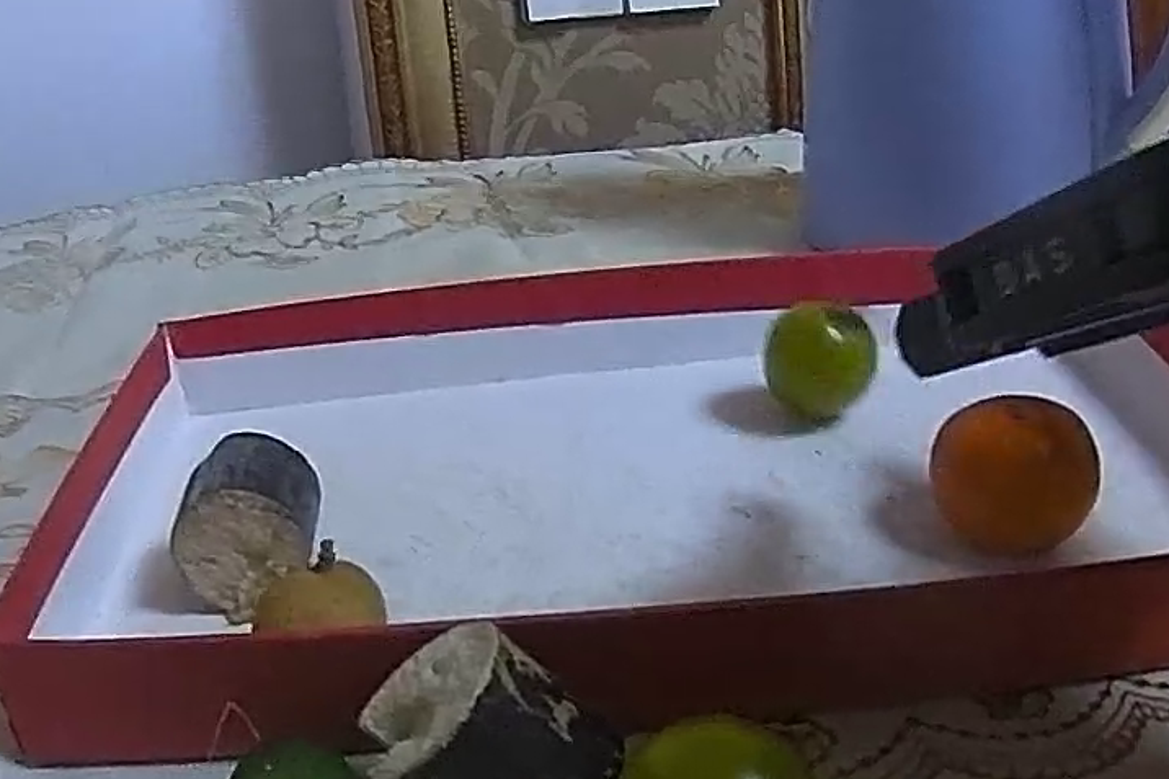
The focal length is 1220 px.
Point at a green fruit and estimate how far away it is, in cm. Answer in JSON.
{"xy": [822, 361], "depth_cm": 34.2}
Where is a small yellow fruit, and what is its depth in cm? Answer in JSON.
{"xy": [319, 598], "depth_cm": 26.1}
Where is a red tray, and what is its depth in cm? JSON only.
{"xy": [805, 663], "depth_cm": 23.7}
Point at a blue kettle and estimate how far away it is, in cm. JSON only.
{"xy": [1009, 2], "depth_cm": 40.3}
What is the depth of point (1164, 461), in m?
0.313
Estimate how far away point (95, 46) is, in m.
0.930
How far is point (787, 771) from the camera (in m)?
0.198
